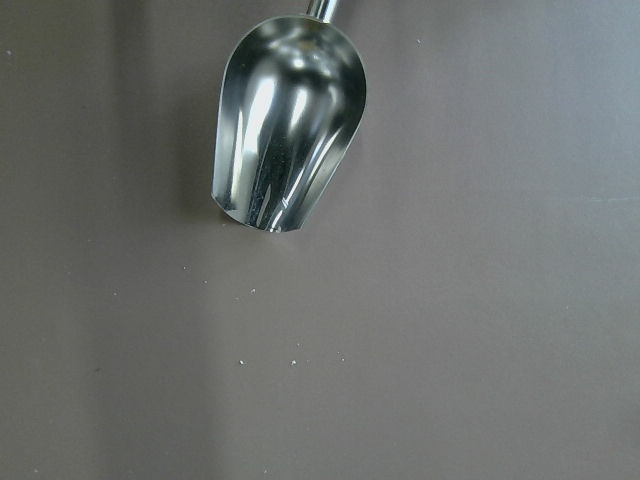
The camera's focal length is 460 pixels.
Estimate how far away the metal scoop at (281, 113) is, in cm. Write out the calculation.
Real span: about 9.4 cm
Edges: (219, 108), (359, 121)
Span in the image = sqrt((359 - 219)^2 + (121 - 108)^2) = 141 px
Distance from the camera = focal length * real span / span in the image = 460 * 9.4 / 141 = 30.7 cm
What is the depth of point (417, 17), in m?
0.35
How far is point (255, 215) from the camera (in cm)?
32.8
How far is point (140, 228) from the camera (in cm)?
34.1
